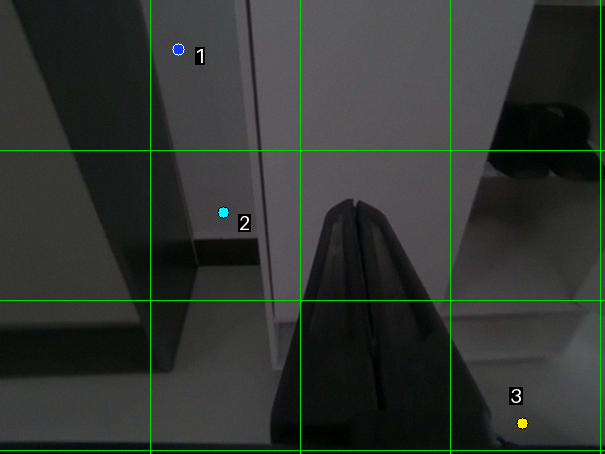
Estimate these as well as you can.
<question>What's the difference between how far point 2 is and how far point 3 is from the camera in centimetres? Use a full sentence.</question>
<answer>Seen from the camera, point 2 lies further off than point 3 by about 19 centimeters.</answer>
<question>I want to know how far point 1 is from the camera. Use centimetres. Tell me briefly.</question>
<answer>The camera's distance to point 1 comes out to 63 centimeters.</answer>
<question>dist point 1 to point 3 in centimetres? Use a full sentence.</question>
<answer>A string stretched from point 1 to point 3 would measure 78 centimeters.</answer>
